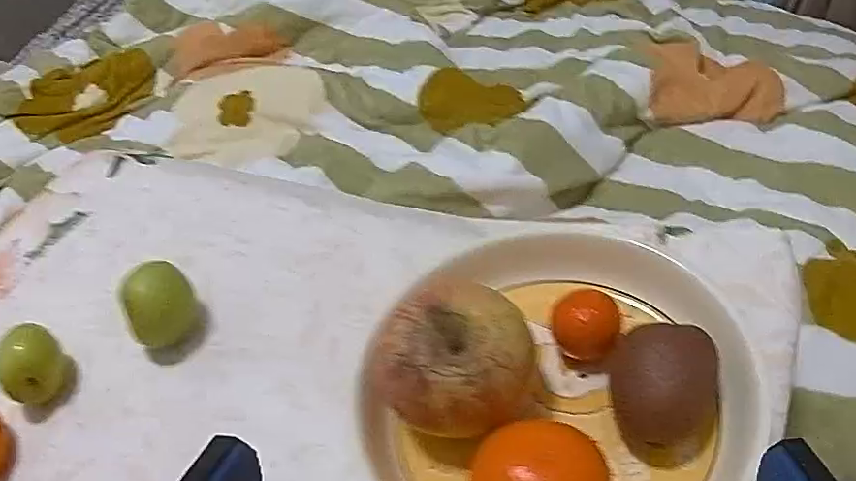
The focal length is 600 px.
Turned a quarter turn clockwise, would the red apple sit above the kiwi in the picture?
Answer:
Yes
If the robot was trying to centre the kiwi, did its aim overshoot to the right?
Answer:
No
Suppose an object were set at the exact midpoint of the red apple and the small orange at (585, 324). Would it show up left of the red apple in the image?
Answer:
No
Trimming one side off the image so that the small orange at (585, 324) is cut out, which side goes, the left or right?
Answer:
Right
Would the horizontal pixel coordinate of the centre be smaller than that of the cream plate at (740, 382)?
Answer:
Yes
